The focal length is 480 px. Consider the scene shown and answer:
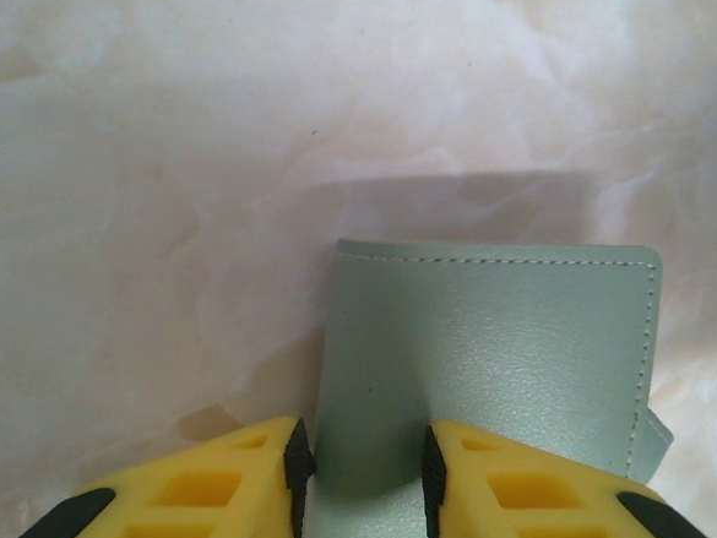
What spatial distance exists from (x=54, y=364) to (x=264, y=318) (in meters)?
0.037

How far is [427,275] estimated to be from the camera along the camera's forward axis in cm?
8.8

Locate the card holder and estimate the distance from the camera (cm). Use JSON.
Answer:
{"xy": [492, 348], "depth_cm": 9.2}

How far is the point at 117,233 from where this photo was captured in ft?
0.274

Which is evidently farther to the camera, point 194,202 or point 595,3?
point 595,3

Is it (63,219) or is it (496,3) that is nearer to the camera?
(63,219)

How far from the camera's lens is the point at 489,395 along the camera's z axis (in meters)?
0.093

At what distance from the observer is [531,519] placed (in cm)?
5.8

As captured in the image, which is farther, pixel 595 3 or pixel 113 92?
pixel 595 3

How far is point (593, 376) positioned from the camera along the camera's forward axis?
9.8 centimetres

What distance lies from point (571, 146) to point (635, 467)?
7.6cm

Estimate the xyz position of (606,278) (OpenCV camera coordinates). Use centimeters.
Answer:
(5.0, 0.2, 9.6)

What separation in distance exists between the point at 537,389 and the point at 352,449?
3.8 cm

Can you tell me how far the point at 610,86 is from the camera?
11.7 cm

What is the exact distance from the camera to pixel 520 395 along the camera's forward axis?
95 millimetres

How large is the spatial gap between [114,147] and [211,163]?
0.052ft

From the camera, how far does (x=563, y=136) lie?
115 millimetres

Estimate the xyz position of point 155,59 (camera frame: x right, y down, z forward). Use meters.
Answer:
(-0.034, -0.036, 0.081)
